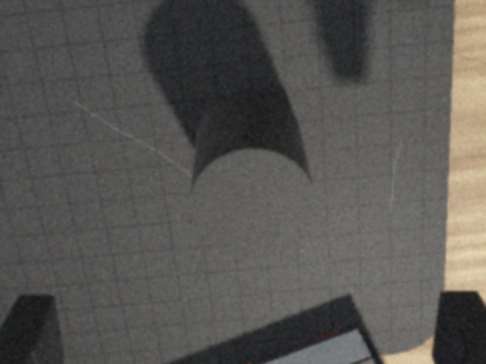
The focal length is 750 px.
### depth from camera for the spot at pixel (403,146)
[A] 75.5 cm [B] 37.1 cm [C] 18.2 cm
[C]

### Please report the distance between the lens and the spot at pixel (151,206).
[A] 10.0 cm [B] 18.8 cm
[B]

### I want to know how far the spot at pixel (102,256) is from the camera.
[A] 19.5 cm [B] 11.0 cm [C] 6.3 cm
[A]

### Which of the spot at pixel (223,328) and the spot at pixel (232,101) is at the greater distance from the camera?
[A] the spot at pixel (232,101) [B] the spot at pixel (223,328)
[B]

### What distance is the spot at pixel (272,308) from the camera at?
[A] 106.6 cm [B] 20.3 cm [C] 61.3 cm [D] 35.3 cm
[B]

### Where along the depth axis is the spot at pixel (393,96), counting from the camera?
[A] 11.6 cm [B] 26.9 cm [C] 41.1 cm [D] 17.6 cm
[D]

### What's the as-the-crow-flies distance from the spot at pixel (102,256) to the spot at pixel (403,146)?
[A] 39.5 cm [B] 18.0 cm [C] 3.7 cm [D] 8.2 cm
[D]

